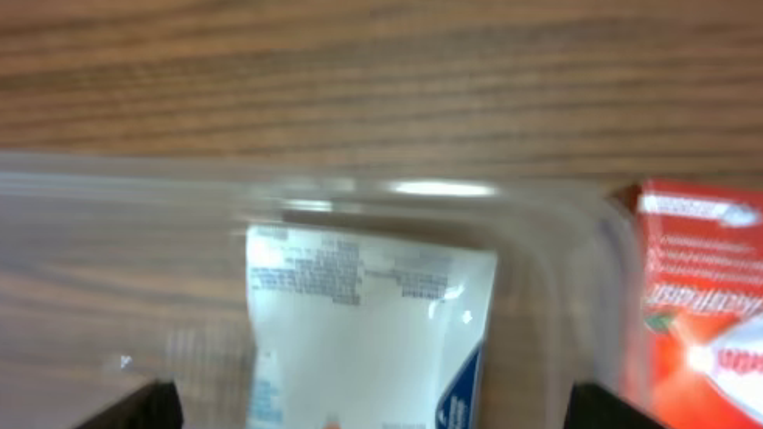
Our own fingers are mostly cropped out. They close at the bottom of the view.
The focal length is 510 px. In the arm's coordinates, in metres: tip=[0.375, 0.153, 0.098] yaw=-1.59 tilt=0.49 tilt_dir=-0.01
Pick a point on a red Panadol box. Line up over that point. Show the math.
Red Panadol box: pixel (737, 362)
Spot straight below the gripper: (367, 353)
Error right in the picture ≈ 0.123 m
Error up in the picture ≈ -0.005 m
Picture right, in the arm's axes = (cos(yaw), sin(yaw)) = (cos(-1.59), sin(-1.59)) = (-0.019, -1.000)
Picture up, in the arm's axes = (-sin(yaw), cos(yaw)) = (1.000, -0.019)
Move = error right × picture right + error up × picture up = 0.123 × (-0.019, -1.000) + (-0.005) × (1.000, -0.019) = (-0.007, -0.123) m
Goal = tip + move = (0.375, 0.153) + (-0.007, -0.123) = (0.368, 0.030) m
Distance to move = √((-0.007)² + (-0.123)²) = 0.123 m
Lined up already (within 0.02 m)? 0.123 ≥ 0.02, so no
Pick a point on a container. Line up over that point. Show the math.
Container: pixel (61, 260)
Spot straight below the gripper: (367, 353)
Error right in the picture ≈ -0.127 m
Error up in the picture ≈ 0.029 m
Picture right, in the arm's axes = (cos(yaw), sin(yaw)) = (cos(-1.59), sin(-1.59)) = (-0.019, -1.000)
Picture up, in the arm's axes = (-sin(yaw), cos(yaw)) = (1.000, -0.019)
Move = error right × picture right + error up × picture up = -0.127 × (-0.019, -1.000) + 0.029 × (1.000, -0.019) = (0.031, 0.126) m
Goal = tip + move = (0.375, 0.153) + (0.031, 0.126) = (0.406, 0.279) m
Distance to move = √(0.031² + 0.126²) = 0.130 m
Lined up already (within 0.02 m)? 0.130 ≥ 0.02, so no
